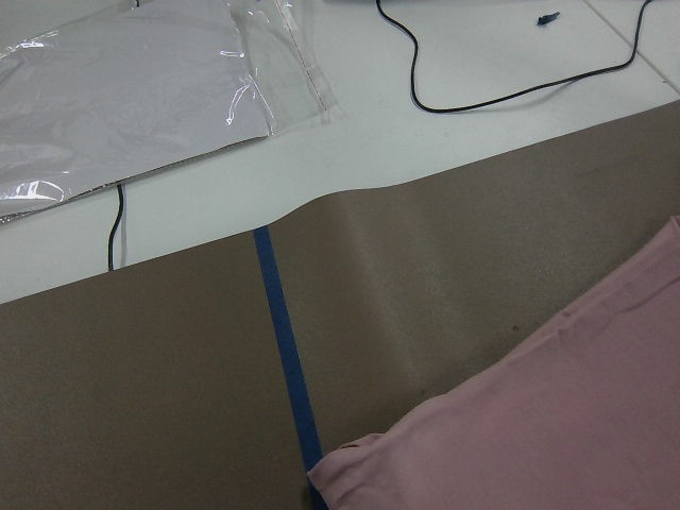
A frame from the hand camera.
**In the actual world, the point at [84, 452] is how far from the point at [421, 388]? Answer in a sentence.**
The estimated distance from the point at [421, 388] to the point at [84, 452] is 180 millimeters.

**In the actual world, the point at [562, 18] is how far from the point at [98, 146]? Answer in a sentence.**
The estimated distance from the point at [98, 146] to the point at [562, 18] is 539 millimeters.

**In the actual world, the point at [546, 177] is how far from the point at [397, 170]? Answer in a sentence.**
The estimated distance from the point at [397, 170] to the point at [546, 177] is 179 millimeters.

